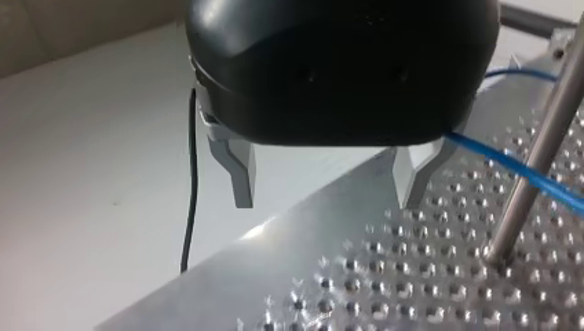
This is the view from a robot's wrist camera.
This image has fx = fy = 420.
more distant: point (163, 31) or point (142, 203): point (163, 31)
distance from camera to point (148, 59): 2.08m
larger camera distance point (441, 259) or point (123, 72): point (123, 72)
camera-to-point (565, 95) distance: 0.17m
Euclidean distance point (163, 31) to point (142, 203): 1.38m
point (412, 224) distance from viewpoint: 0.27m
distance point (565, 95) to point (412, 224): 0.12m
